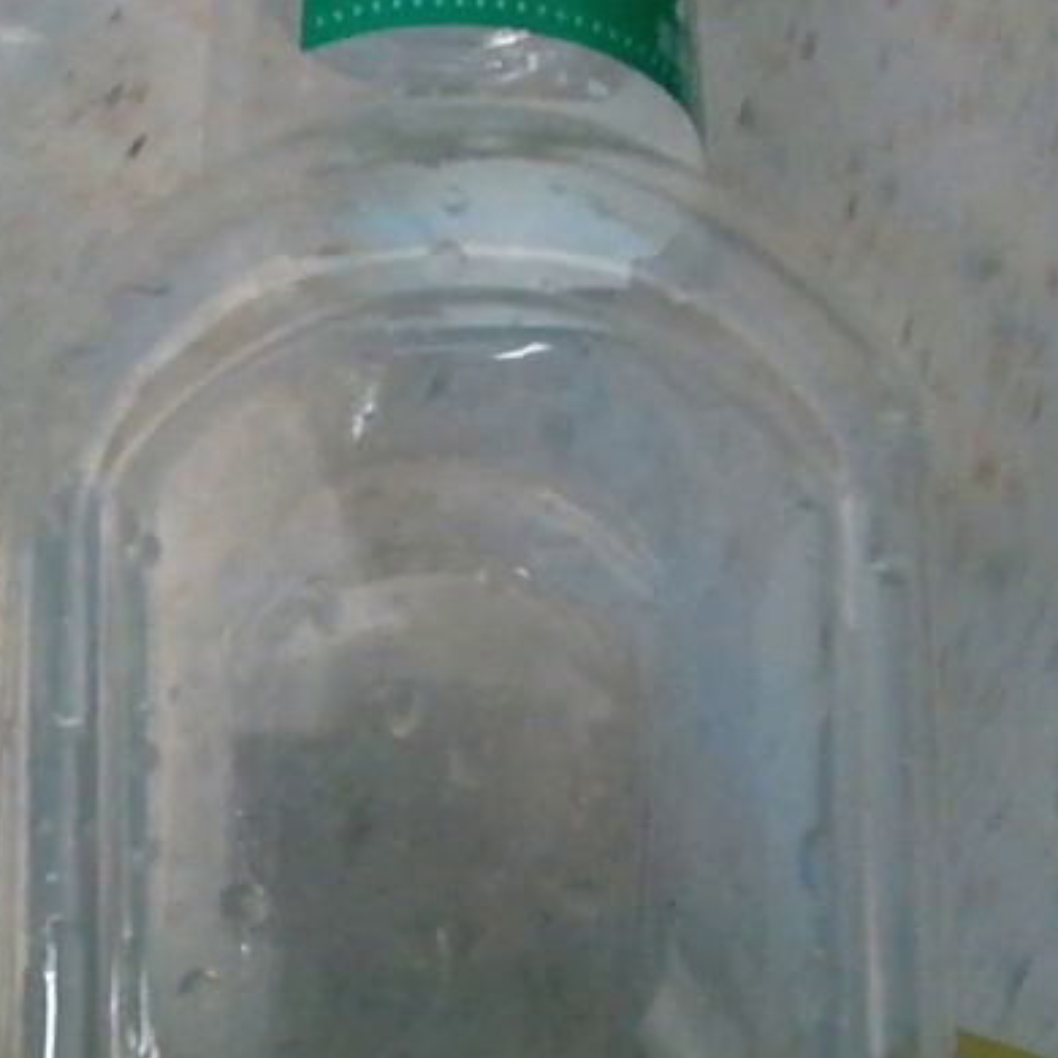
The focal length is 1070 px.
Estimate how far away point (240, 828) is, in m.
0.104
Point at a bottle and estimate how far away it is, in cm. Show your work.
Position in the image: (465, 904)
Opposite edges: (9, 645), (923, 645)
Apparent size = 923 - 9 = 914 px
True size ≈ 9.7 cm
Distance = focal length · true size / apparent size = 1070 · 9.7 / 914 = 11.4 cm
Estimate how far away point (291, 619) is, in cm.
10.8
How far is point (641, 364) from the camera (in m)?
0.114
